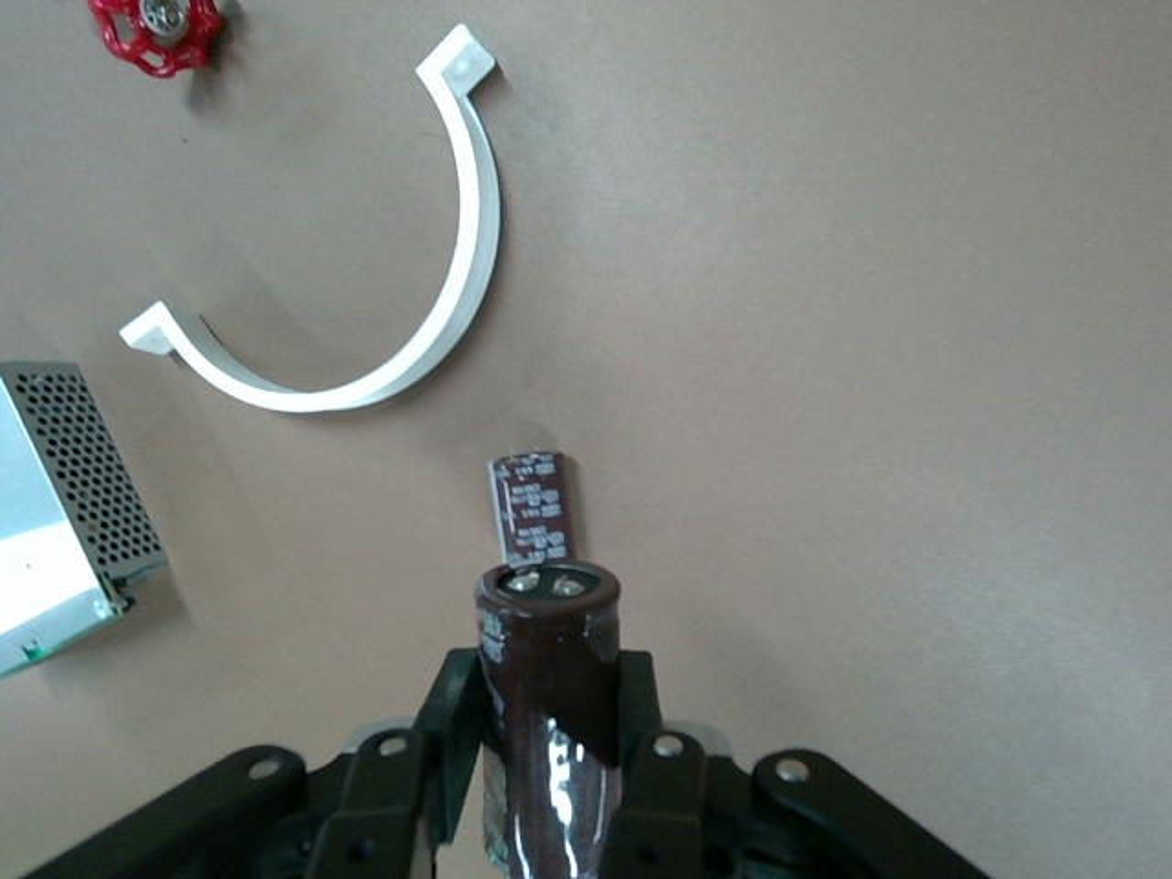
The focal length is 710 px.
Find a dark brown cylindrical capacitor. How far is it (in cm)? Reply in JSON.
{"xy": [552, 705], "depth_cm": 13.9}
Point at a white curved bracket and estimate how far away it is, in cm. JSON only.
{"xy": [414, 356], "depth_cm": 27.9}
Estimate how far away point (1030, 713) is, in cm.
26.7
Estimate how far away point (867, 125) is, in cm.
26.1
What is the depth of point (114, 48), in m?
0.281
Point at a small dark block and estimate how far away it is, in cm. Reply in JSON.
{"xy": [537, 510], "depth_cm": 27.2}
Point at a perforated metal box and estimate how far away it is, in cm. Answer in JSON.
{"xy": [66, 506], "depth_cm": 30.6}
